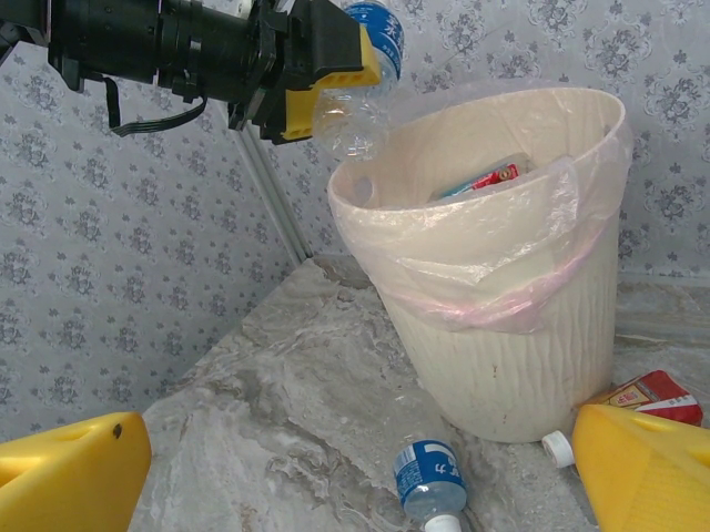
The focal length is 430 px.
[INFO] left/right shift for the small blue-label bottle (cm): right by 7
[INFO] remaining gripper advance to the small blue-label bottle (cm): 20
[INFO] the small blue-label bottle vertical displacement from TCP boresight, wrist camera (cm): down by 27
